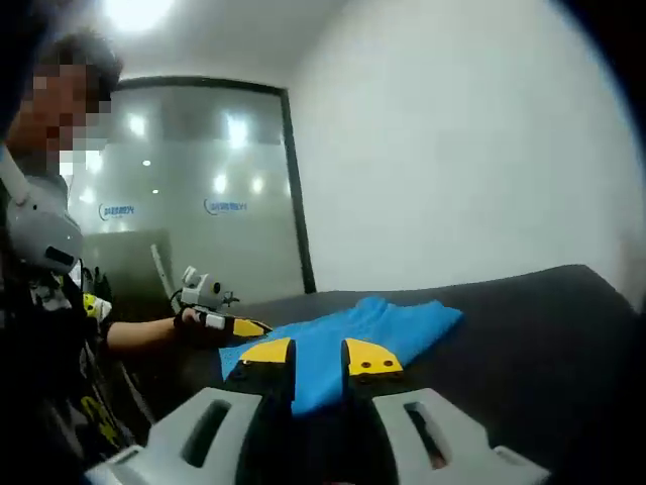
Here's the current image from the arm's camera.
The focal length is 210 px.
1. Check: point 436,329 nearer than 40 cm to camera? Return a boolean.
True
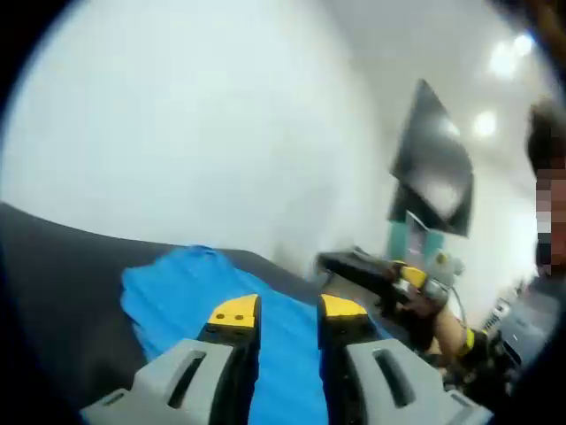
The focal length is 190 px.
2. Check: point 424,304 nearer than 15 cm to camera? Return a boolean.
False
